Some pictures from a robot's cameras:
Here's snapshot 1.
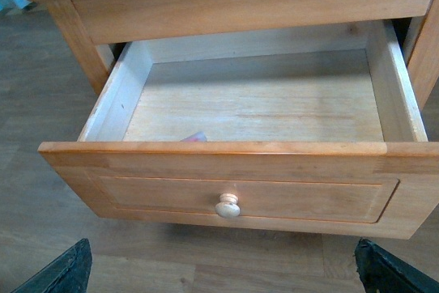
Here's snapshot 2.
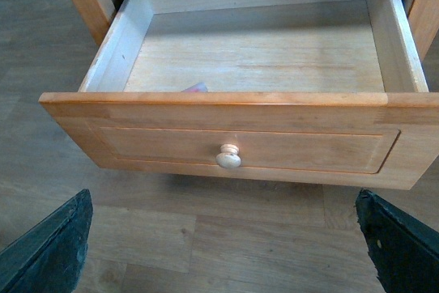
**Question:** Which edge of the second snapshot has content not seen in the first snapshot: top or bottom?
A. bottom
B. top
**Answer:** A.

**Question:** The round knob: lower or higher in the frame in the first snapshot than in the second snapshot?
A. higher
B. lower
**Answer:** B.

